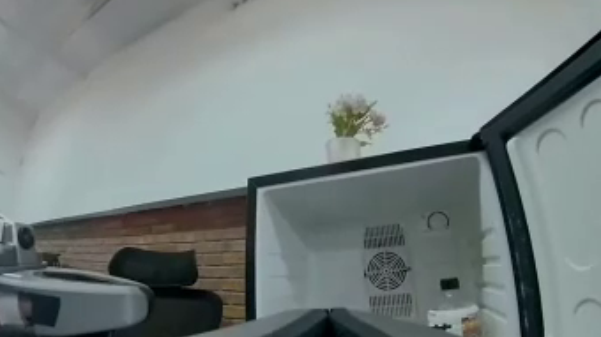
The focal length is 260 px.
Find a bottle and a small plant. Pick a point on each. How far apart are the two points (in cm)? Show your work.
Bottle: at (460, 318), depth: about 35.9 cm
Small plant: at (354, 117), depth: about 68.4 cm
Difference across the image: about 40.2 cm
Depth difference = 68.4 - 35.9 = 32.5 cm
Total distance = sqrt(difference across the image^2 + depth difference^2) = sqrt(40.2^2 + 32.5^2) = 51.7 cm
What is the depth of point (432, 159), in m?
0.389
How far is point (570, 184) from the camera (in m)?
0.221
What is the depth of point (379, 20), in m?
1.221
